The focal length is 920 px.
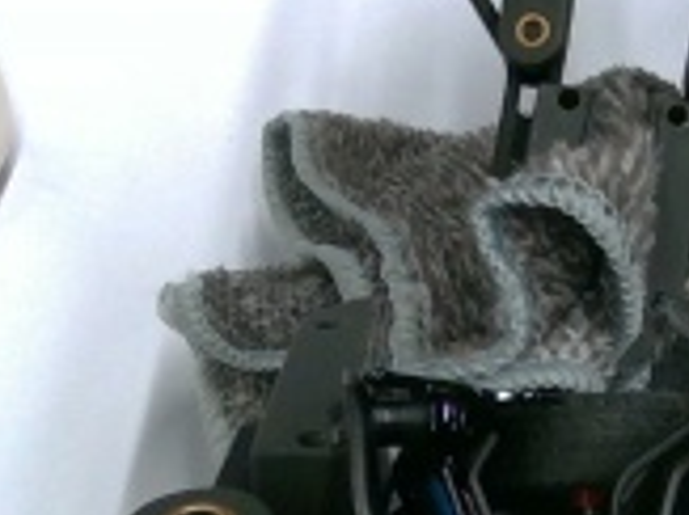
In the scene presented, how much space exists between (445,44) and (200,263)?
11.4cm

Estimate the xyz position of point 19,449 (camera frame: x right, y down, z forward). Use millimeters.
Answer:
(-78, 47, 229)

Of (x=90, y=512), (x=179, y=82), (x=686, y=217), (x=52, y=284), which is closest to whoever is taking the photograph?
(x=686, y=217)

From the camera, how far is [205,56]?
308mm

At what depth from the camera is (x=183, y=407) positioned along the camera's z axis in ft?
0.76

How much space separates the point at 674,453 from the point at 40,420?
0.19 metres

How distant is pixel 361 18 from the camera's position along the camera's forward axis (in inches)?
12.46

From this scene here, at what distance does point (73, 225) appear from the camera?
0.882 feet

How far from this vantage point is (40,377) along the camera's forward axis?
24.0cm

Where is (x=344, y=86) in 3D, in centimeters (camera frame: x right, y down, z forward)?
(0.1, -5.4, 29.8)

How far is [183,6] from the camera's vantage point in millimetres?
323

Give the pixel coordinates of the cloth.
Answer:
[505, 259]

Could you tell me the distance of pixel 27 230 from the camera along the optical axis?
0.27 meters

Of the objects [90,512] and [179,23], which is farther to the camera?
[179,23]

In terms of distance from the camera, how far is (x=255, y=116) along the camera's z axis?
0.29m

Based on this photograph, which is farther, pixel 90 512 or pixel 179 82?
pixel 179 82

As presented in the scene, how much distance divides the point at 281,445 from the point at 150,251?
193mm

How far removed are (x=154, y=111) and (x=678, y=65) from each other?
169 millimetres
